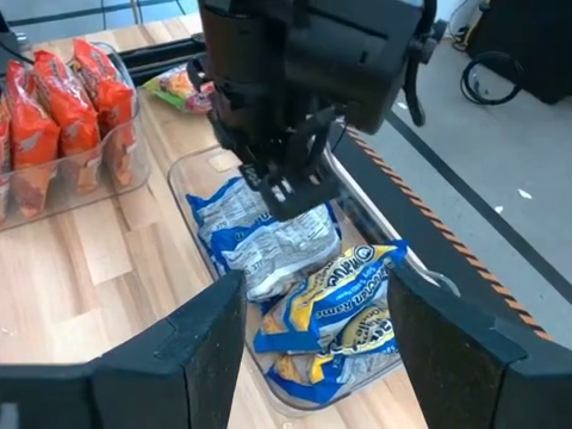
Do you think pixel 242,125 or pixel 365,263 is closer to the camera? Answer: pixel 242,125
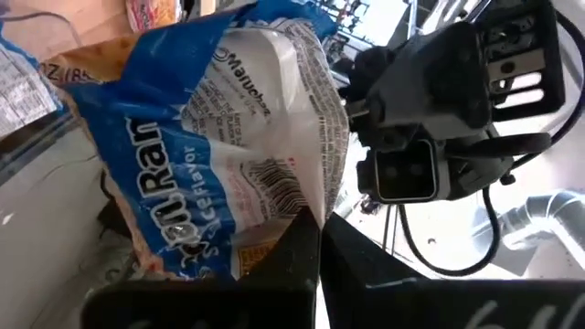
Do you think pixel 48,206 or pixel 101,185 is closer to the camera? Answer: pixel 48,206
